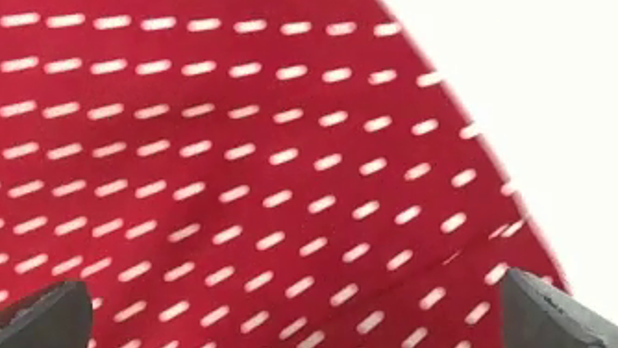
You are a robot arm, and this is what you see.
Prompt: The cloth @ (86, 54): how far in front of the fingers, along the direction the hand points?
Response: 70 mm

Prompt: Which way should the end effector shift to line up with the cloth, left or right?
Response: left

